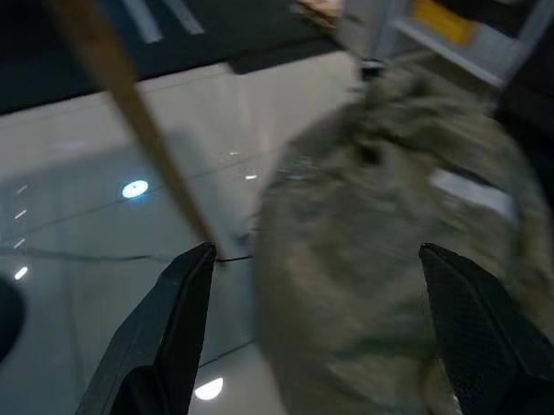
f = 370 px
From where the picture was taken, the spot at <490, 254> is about 17 in away.
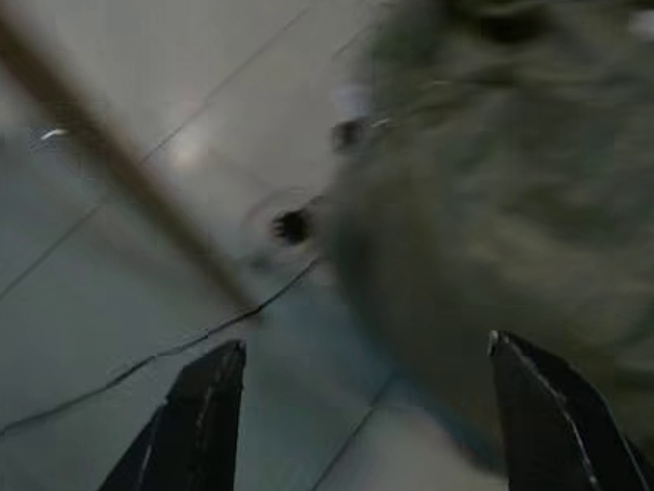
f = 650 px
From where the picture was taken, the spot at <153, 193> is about 26 in away.
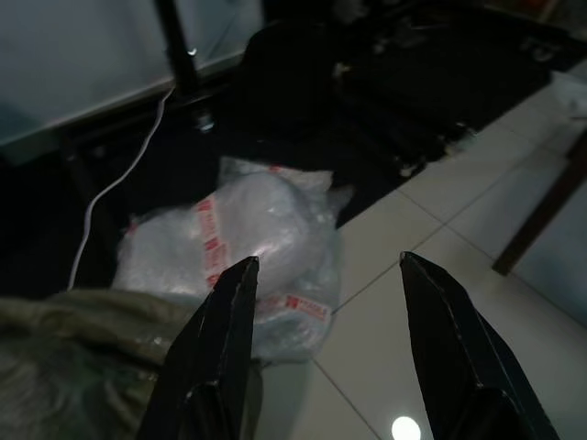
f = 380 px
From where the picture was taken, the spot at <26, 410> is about 16 in away.
